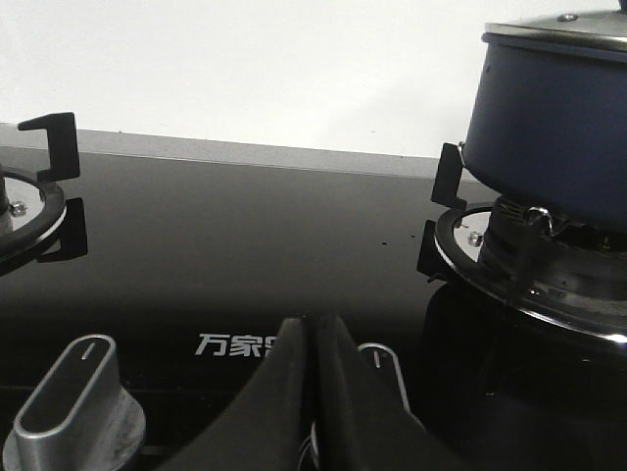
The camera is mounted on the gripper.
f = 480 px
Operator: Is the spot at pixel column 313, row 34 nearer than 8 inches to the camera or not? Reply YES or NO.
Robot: NO
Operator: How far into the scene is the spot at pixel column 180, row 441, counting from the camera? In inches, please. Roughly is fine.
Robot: The spot at pixel column 180, row 441 sits about 7 inches away.
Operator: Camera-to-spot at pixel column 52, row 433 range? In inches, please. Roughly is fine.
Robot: About 5 inches from the camera.
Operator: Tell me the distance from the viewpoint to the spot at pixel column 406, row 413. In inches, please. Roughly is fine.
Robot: It's roughly 3 inches from the lens.
